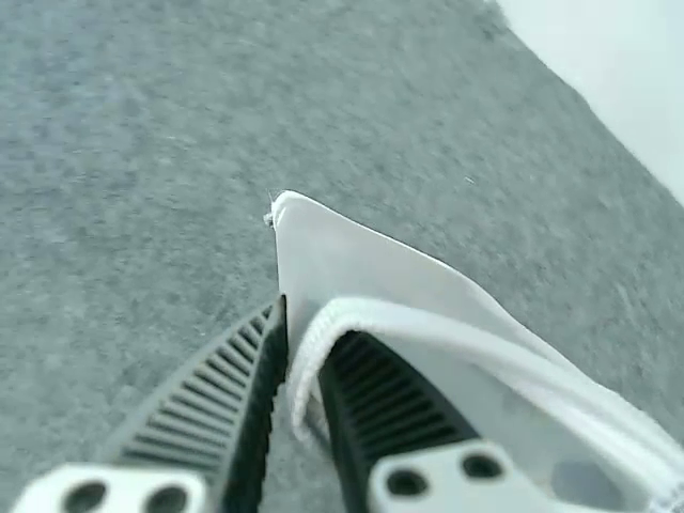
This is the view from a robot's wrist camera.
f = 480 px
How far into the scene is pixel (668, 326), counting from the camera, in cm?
32.4 centimetres
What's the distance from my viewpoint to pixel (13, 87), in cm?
26.4 centimetres
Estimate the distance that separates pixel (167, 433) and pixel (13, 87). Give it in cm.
26.5 centimetres
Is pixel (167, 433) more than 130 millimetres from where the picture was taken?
No
